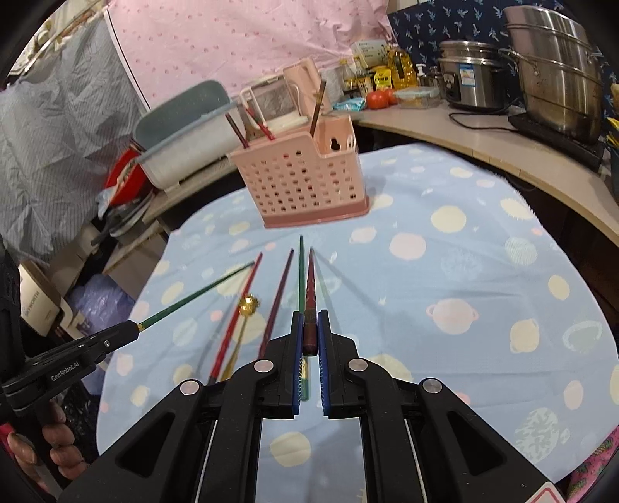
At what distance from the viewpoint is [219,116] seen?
633mm

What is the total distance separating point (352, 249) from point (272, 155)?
17.3 cm

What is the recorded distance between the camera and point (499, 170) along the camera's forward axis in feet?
1.120

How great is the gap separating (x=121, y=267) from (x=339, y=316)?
0.915m

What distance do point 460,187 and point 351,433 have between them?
385mm

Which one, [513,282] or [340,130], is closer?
[513,282]

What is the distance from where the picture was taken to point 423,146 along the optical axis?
503 millimetres

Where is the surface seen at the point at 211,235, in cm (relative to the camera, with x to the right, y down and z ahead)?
(-21.3, -5.4, 47.6)

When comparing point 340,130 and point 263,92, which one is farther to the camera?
point 263,92

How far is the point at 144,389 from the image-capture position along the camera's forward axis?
23.3 cm

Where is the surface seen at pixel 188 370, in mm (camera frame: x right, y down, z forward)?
(-149, 134, 243)

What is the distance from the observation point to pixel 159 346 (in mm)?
285

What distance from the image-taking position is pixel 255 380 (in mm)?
68

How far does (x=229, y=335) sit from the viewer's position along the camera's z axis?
266 millimetres

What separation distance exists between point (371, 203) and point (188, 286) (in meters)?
0.335

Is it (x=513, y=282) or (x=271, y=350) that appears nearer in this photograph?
(x=271, y=350)

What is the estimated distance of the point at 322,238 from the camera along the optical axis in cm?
34.7
